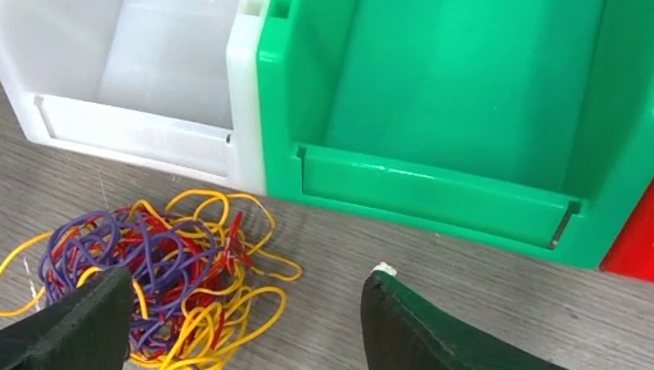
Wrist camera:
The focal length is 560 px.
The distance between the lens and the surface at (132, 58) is 10.9 in.
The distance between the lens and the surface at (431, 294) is 9.3 in.
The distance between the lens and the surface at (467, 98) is 9.6 in.
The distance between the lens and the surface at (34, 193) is 10.9 in.
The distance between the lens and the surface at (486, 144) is 9.4 in.
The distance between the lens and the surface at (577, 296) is 9.0 in.
